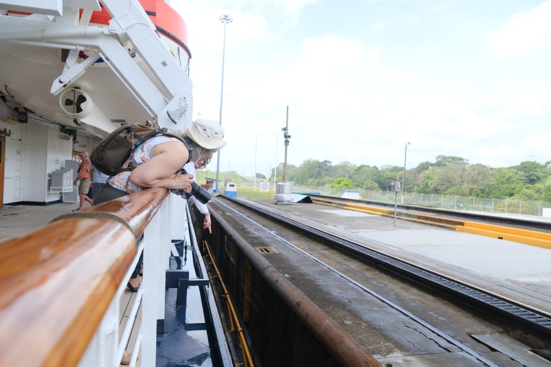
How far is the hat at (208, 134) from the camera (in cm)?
228.0
